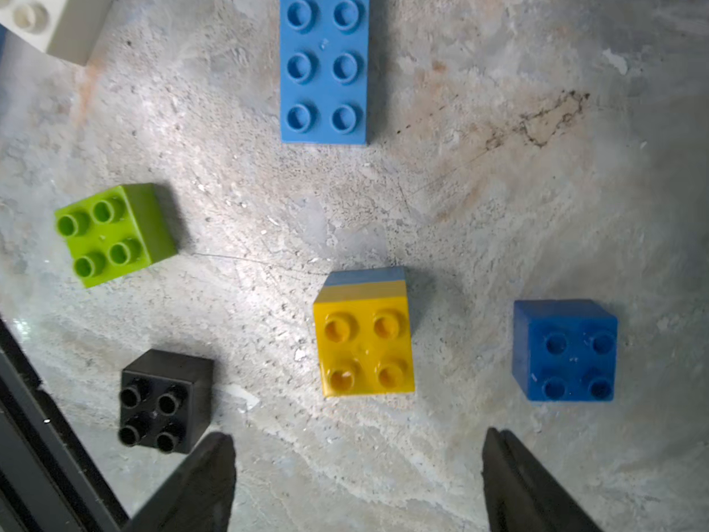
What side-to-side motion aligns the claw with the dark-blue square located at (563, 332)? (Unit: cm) Right: 7.7 cm
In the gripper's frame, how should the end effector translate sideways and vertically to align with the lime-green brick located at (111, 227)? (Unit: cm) Left: 9.5 cm and up: 2.2 cm
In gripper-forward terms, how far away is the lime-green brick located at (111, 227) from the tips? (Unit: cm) 7.1 cm
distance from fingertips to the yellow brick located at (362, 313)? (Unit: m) 0.044 m
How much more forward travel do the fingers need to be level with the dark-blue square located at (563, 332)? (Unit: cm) 4.9 cm
